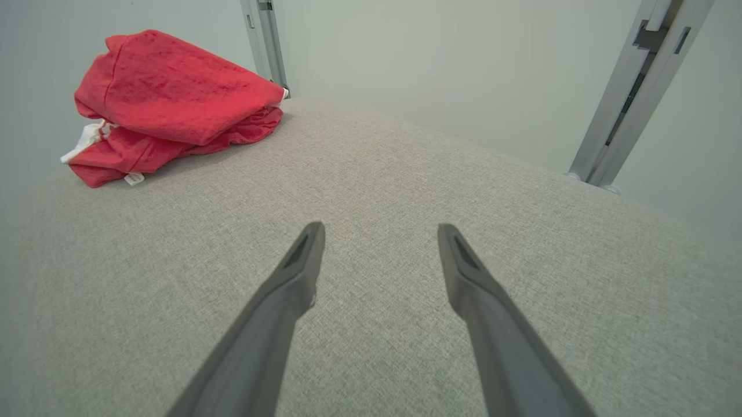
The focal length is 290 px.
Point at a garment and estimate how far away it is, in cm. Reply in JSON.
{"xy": [184, 105], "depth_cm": 30.1}
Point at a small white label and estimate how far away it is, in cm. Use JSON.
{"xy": [135, 177], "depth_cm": 30.6}
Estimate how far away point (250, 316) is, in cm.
6.9
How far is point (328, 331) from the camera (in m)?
0.17
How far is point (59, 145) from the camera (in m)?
0.64
